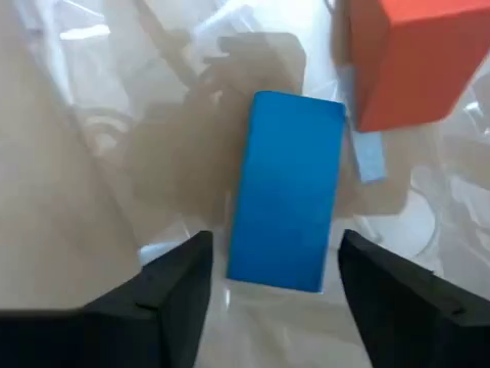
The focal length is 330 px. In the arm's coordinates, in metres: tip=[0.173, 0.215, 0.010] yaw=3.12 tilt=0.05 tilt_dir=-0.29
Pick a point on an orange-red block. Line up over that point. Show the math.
Orange-red block: pixel (421, 55)
Spot straight below the gripper: (282, 241)
Gap right in the image: about 0.031 m
Gap up in the image: about 0.057 m
Image right, in the arm's axes = (cos(yaw), sin(yaw)) = (cos(3.12), sin(3.12)) = (-1.000, 0.022)
Image up, in the arm's axes = (-sin(yaw), cos(yaw)) = (-0.022, -1.000)
Move = gap right * image right + gap up * image up = 0.031 * (-1.000, 0.022) + 0.057 * (-0.022, -1.000) = (-0.032, -0.056) m
Goal = tip + move = (0.173, 0.215) + (-0.032, -0.056) = (0.141, 0.159) m
Distance to move = sqrt((-0.032)^2 + (-0.056)^2) = 0.064 m
Lined up already (within 0.02 m)? 0.064 >= 0.02, so no
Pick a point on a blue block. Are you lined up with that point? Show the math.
Blue block: pixel (287, 191)
Spot straight below the gripper: (282, 241)
Gap right in the image: about 0.001 m
Gap up in the image: about 0.019 m
Image right, in the arm's axes = (cos(yaw), sin(yaw)) = (cos(3.12), sin(3.12)) = (-1.000, 0.022)
Image up, in the arm's axes = (-sin(yaw), cos(yaw)) = (-0.022, -1.000)
Move = gap right * image right + gap up * image up = 0.001 * (-1.000, 0.022) + 0.019 * (-0.022, -1.000) = (-0.001, -0.019) m
Goal = tip + move = (0.173, 0.215) + (-0.001, -0.019) = (0.172, 0.196) m
Distance to move = sqrt((-0.001)^2 + (-0.019)^2) = 0.019 m
Lined up (within 0.02 m)? 0.019 < 0.02, so yes
